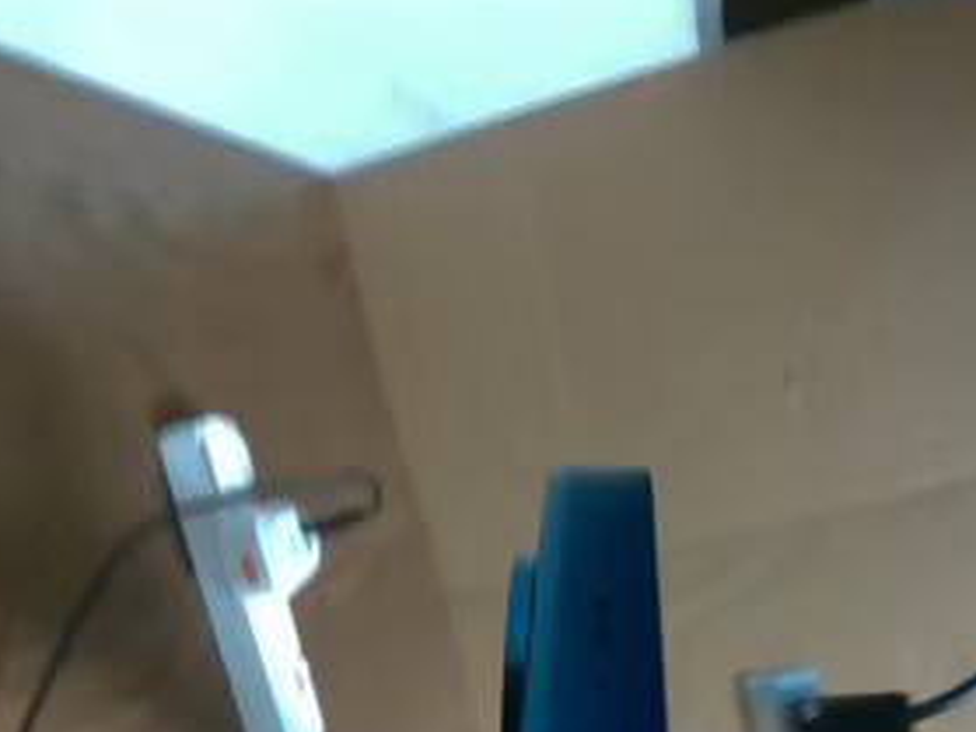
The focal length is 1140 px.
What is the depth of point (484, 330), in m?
1.019
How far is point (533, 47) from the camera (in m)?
0.831
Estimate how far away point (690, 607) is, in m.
1.009
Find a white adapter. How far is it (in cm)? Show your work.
Pixel: (253, 548)
Edges: (208, 604), (312, 572)
Size in pixels = sqrt((312 - 208)**2 + (604 - 572)**2) = 109 px
Real size ~ 6.1 cm
Distance from the camera = focal length * real size / size in pixels = 1140 * 6.1 / 109 = 63.8 cm
